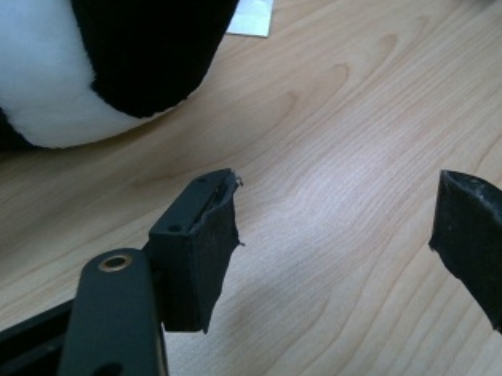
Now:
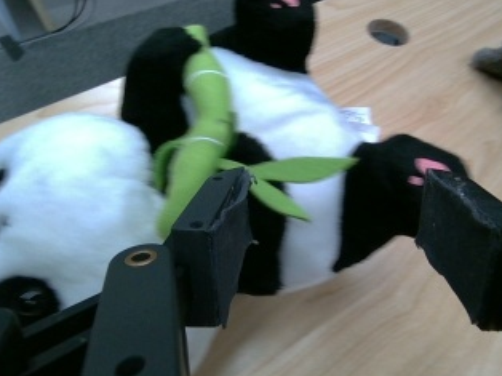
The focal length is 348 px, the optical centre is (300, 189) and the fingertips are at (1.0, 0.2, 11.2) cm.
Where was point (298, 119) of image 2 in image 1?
out of view
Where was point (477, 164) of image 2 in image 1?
[402, 39]
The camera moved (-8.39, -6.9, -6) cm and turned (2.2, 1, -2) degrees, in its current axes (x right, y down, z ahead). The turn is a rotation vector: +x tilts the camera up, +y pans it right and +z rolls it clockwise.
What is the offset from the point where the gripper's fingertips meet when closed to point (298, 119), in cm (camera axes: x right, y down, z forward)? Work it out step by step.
In image 1: out of view, so can't triangulate
Estimated depth ~ 16.1 cm
Right of the camera = (x - centre x) * depth / focal length = (298 - 300) * 16.1 / 348 = -0.1 cm
Down from the camera = (y - centre y) * depth / focal length = (119 - 189) * 16.1 / 348 = -3.2 cm
Offset = (right, down, depth) - fingertips = (-0.1, -3.2, 16.1) - (1.0, 0.2, 11.2) = (-1.1, -3.4, 4.9) cm
Between the fingers? no
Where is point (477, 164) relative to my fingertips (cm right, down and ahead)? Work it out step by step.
In image 1: (402, 39)
Lens distortion: small
Corrected for the turn = (402, 39) rotated by (-2.2, -1, 2) degrees = (399, 59)
Shift in y = 59 - 164 = -105 px
Pixels from centre = 59 - 189 = -130 px
Depth = (focal length * move down - pixels from centre * move ahead) / shift = (348 * (-6.9) - (-130) * (-6)) / (-105) = (-2401.2 - 780) / (-105) = -3181.2 / (-105) = 30.3 cm
Right of the camera = (x - centre x) * depth / focal length = (477 - 300) * 30.3 / 348 = 15.4 cm
Down from the camera = (y - centre y) * depth / focal length = (164 - 189) * 30.3 / 348 = -2.2 cm
Offset = (right, down, depth) - fingertips = (15.4, -2.2, 30.3) - (1.0, 0.2, 11.2) = (14.4, -2.4, 19.1) cm
Between the fingers? no
